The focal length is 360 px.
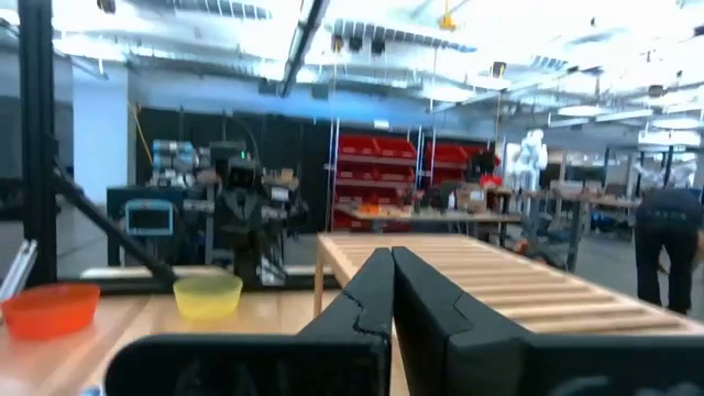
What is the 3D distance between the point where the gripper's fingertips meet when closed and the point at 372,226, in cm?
332.2

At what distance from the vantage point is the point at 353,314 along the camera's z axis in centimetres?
6.4

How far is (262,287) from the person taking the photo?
0.73 meters

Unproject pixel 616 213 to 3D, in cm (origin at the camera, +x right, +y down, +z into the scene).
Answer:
(355.3, 18.3, 474.3)

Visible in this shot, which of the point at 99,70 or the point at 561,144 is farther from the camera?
the point at 561,144

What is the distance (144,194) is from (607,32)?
469.2 centimetres

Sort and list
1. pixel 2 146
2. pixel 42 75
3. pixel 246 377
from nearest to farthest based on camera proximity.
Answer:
pixel 246 377 → pixel 42 75 → pixel 2 146

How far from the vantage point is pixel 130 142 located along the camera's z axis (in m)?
4.13

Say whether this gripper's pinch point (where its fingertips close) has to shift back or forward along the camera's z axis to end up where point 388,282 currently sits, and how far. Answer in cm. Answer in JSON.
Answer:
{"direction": "back", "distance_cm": 3.0}

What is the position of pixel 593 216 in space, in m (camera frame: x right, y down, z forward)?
(3.250, 0.213, 4.762)

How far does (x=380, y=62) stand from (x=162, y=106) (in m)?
2.83

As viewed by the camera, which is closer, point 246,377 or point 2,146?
point 246,377

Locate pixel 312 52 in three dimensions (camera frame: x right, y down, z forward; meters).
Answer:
(-0.508, -1.877, 4.489)

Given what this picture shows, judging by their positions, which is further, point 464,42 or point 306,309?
point 464,42

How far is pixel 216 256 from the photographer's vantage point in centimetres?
273.1

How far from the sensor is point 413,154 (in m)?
4.92

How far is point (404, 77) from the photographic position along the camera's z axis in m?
4.86

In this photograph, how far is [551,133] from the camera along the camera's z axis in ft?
15.96

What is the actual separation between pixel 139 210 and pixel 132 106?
2584 millimetres

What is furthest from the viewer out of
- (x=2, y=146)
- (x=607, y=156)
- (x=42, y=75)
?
(x=607, y=156)

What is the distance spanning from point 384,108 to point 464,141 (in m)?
1.23

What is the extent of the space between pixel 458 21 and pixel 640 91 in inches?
107.95

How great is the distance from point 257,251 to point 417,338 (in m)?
0.70

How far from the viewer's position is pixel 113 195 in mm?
2353

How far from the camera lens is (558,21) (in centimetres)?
366.4

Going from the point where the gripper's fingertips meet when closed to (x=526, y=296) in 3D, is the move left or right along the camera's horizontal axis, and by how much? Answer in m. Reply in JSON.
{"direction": "right", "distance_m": 0.133}

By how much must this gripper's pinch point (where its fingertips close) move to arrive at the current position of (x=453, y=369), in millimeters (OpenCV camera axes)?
(5, 8, -53)
